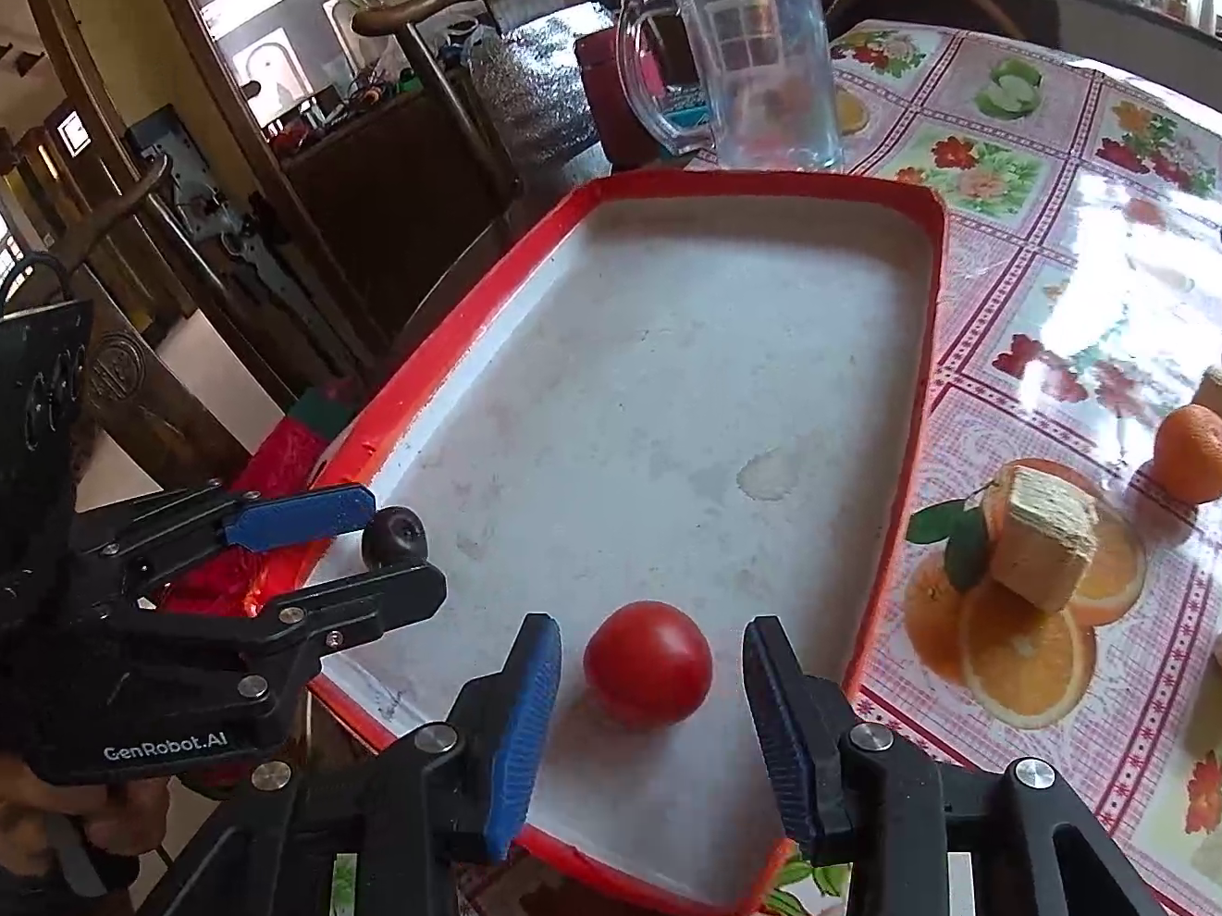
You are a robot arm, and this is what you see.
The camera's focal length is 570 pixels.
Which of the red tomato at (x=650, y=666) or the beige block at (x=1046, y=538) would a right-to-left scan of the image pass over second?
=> the red tomato
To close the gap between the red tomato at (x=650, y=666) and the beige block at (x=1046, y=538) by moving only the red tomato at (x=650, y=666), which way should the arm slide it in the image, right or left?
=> right
